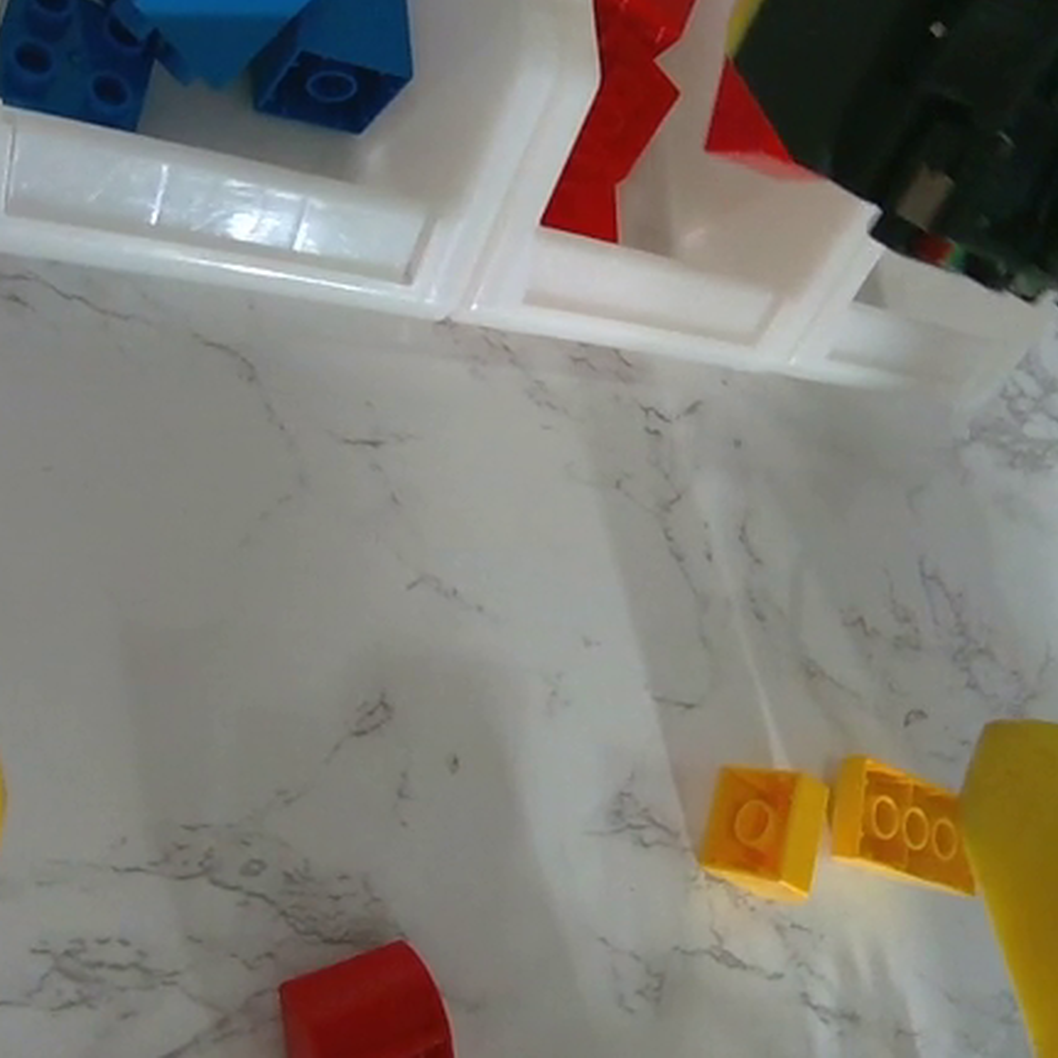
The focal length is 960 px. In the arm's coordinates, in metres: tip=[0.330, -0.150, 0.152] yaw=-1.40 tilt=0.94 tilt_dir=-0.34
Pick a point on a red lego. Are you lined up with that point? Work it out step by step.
Red lego: at (371, 1007)
Going straight down, the gripper lands at: (118, 738)
Offset right in the image ≈ 0.054 m
Offset up in the image ≈ -0.056 m
Image right, in the arm's axes = (cos(yaw), sin(yaw)) = (cos(-1.40), sin(-1.40)) = (0.170, -0.985)
Image up, in the arm's axes = (-sin(yaw), cos(yaw)) = (0.985, 0.170)
Move = offset right × image right + offset up × image up = 0.054 × (0.170, -0.985) + (-0.056) × (0.985, 0.170) = (-0.046, -0.063) m
New position = tip + move = (0.330, -0.150) + (-0.046, -0.063) = (0.284, -0.213) m
Distance to move = √((-0.046)² + (-0.063)²) = 0.078 m
Lined up (within 0.02 m)? 0.078 ≥ 0.02, so no
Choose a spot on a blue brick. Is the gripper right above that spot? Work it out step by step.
Blue brick: at (335, 69)
Going straight down, the gripper lands at: (118, 738)
Offset right in the image ≈ 0.027 m
Offset up in the image ≈ 0.163 m
Image right, in the arm's axes = (cos(yaw), sin(yaw)) = (cos(-1.40), sin(-1.40)) = (0.170, -0.985)
Image up, in the arm's axes = (-sin(yaw), cos(yaw)) = (0.985, 0.170)
Move = offset right × image right + offset up × image up = 0.027 × (0.170, -0.985) + 0.163 × (0.985, 0.170) = (0.165, 0.001) m
New position = tip + move = (0.330, -0.150) + (0.165, 0.001) = (0.495, -0.149) m
Distance to move = √(0.165² + 0.001²) = 0.165 m
Lined up (within 0.02 m)? 0.165 ≥ 0.02, so no
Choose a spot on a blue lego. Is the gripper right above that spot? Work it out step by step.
Blue lego: at (67, 62)
Going straight down, the gripper lands at: (118, 738)
Offset right in the image ≈ -0.033 m
Offset up in the image ≈ 0.142 m
Image right, in the arm's axes = (cos(yaw), sin(yaw)) = (cos(-1.40), sin(-1.40)) = (0.170, -0.985)
Image up, in the arm's axes = (-sin(yaw), cos(yaw)) = (0.985, 0.170)
Move = offset right × image right + offset up × image up = -0.033 × (0.170, -0.985) + 0.142 × (0.985, 0.170) = (0.134, 0.057) m
New position = tip + move = (0.330, -0.150) + (0.134, 0.057) = (0.464, -0.093) m
Distance to move = √(0.134² + 0.057²) = 0.146 m
Lined up (within 0.02 m)? 0.146 ≥ 0.02, so no
